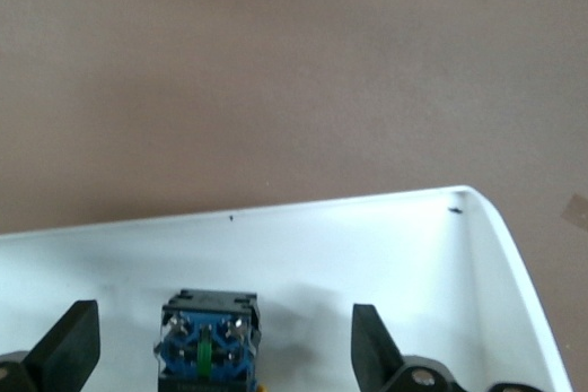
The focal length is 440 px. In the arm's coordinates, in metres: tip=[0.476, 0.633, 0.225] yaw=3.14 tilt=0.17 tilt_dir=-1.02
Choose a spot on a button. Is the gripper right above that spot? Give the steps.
Button: at (208, 355)
Where the gripper would land: (231, 307)
Offset right in the image ≈ -0.008 m
Offset up in the image ≈ -0.016 m
Image right, in the arm's axes = (cos(yaw), sin(yaw)) = (cos(3.14), sin(3.14)) = (-1.000, 0.002)
Image up, in the arm's axes = (-sin(yaw), cos(yaw)) = (-0.002, -1.000)
Move = offset right × image right + offset up × image up = -0.008 × (-1.000, 0.002) + (-0.016) × (-0.002, -1.000) = (0.008, 0.016) m
New position = tip + move = (0.476, 0.633) + (0.008, 0.016) = (0.484, 0.649) m
Distance to move = √(0.008² + 0.016²) = 0.018 m
Lined up (within 0.02 m)? 0.018 < 0.02, so yes
